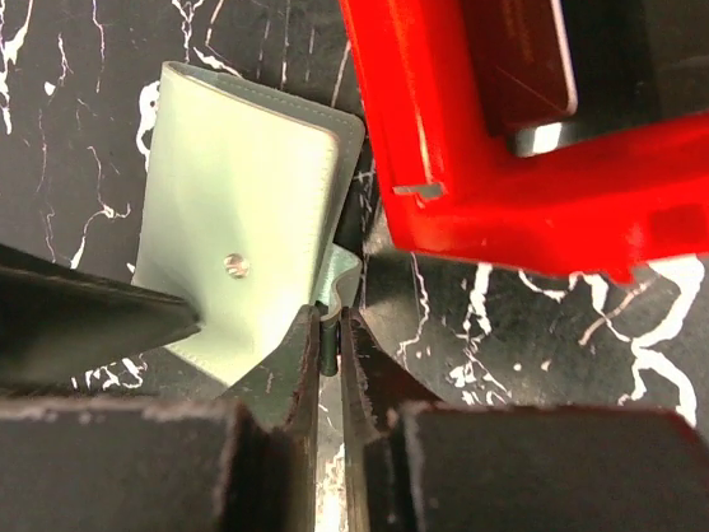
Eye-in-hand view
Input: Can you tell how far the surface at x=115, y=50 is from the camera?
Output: 0.188 meters
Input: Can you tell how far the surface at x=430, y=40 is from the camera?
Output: 0.108 meters
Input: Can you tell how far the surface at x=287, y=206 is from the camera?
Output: 0.151 meters
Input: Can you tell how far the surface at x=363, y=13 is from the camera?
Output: 0.114 meters
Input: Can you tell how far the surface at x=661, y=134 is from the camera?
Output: 0.108 meters
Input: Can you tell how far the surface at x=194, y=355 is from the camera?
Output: 0.183 meters
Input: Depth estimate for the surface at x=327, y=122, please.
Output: 0.154 meters
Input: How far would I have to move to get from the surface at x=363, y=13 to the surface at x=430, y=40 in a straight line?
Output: 0.018 meters
